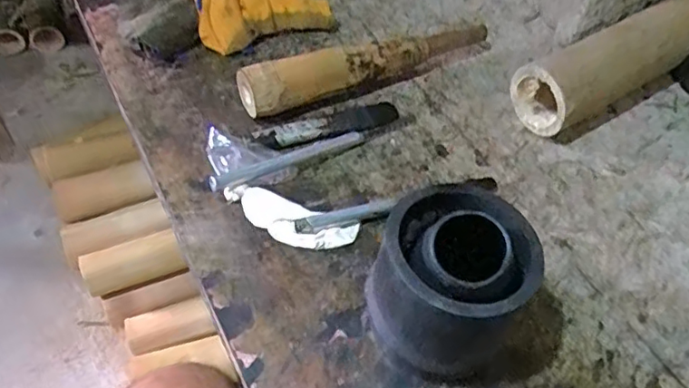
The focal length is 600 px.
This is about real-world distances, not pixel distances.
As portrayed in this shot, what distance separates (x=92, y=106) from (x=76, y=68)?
3.83 inches

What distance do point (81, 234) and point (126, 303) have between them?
0.442 feet

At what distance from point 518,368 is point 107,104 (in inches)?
46.08

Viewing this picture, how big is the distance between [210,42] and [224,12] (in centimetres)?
3.9

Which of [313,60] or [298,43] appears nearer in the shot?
[313,60]

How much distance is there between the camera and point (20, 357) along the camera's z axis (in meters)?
0.965

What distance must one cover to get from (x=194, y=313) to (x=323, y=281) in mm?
577

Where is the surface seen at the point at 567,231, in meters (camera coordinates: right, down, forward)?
(0.198, 0.033, 0.532)

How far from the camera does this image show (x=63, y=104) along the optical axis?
1.309 metres

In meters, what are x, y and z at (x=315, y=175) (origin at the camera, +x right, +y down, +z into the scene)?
(-0.027, -0.017, 0.543)

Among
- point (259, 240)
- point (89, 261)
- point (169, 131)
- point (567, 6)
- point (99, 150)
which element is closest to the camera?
point (259, 240)

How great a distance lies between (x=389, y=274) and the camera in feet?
1.286

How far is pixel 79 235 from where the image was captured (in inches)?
38.32

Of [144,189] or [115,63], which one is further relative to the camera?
[144,189]

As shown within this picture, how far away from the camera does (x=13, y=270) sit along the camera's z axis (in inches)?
41.09

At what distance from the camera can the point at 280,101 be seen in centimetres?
57.3

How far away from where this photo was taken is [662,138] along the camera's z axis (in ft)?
2.016

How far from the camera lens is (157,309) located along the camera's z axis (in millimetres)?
988

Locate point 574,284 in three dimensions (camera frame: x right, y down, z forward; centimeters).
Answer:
(19.3, 7.6, 50.3)

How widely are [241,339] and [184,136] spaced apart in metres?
0.217

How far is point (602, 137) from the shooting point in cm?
61.0

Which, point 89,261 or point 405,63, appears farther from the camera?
point 89,261

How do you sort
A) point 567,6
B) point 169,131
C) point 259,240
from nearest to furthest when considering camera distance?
1. point 259,240
2. point 169,131
3. point 567,6
